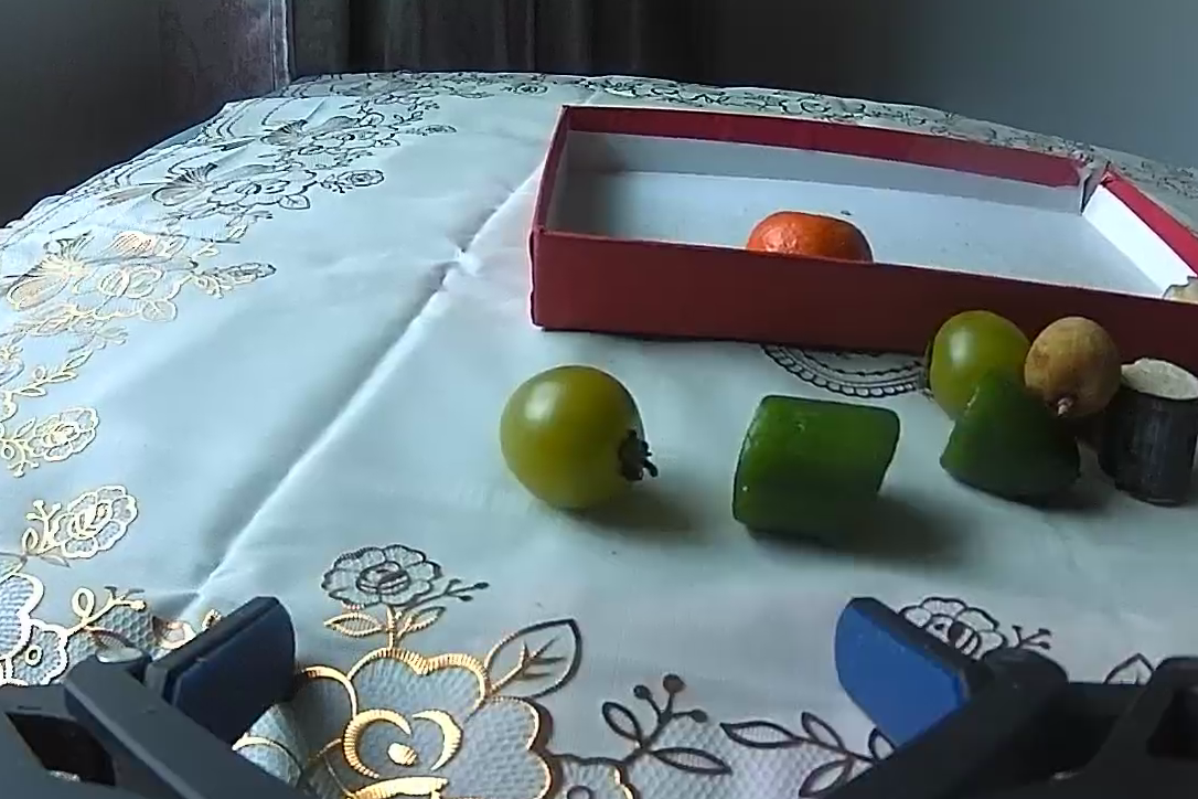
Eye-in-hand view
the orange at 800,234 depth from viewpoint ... 0.260 m
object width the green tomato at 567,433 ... 0.033 m
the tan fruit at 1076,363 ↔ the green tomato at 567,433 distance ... 0.141 m
